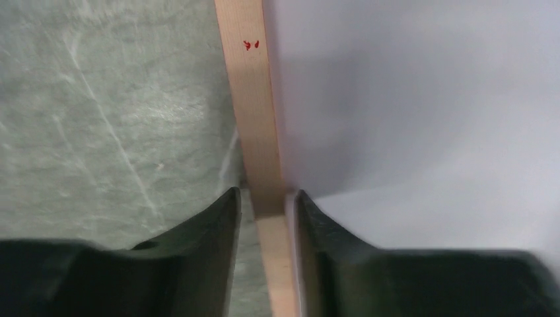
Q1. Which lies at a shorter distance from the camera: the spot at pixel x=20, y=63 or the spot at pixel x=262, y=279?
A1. the spot at pixel x=20, y=63

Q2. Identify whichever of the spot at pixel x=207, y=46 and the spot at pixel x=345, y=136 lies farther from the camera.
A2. the spot at pixel x=345, y=136

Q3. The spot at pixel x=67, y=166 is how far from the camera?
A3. 14.3 centimeters

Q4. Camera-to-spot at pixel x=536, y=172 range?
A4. 16.0 centimeters

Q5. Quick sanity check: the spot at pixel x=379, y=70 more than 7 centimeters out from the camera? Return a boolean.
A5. true

